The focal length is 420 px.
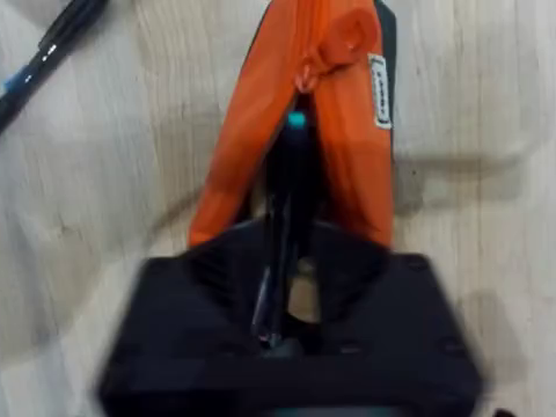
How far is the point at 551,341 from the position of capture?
272 mm

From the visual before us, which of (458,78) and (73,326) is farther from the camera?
(73,326)

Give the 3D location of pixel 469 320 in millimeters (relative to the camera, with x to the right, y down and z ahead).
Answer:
(125, 73, 275)

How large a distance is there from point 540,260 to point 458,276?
51mm

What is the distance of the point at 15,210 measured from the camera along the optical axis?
0.963 ft

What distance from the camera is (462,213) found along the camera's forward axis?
0.265 m

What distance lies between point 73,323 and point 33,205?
8.8 cm

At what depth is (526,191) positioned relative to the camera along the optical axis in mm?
259

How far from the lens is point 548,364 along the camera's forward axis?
0.275 metres

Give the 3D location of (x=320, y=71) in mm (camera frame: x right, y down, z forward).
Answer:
(17, -55, 170)

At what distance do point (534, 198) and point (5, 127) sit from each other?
34.4 cm

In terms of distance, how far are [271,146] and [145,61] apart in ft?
0.413

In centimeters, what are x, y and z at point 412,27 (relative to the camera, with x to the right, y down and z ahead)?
(8.1, -10.9, 25.0)

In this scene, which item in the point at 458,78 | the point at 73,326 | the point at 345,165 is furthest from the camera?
the point at 73,326

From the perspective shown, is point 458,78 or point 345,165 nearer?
point 345,165

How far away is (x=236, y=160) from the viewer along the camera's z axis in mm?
199

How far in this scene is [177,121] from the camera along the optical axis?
0.896 feet

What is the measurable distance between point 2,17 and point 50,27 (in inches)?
1.40

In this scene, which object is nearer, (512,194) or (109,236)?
(512,194)

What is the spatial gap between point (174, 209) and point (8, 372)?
0.586 feet

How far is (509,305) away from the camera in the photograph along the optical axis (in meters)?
0.271

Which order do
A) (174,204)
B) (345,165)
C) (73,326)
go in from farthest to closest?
(73,326), (174,204), (345,165)

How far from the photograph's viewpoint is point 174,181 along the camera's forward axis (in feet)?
0.917
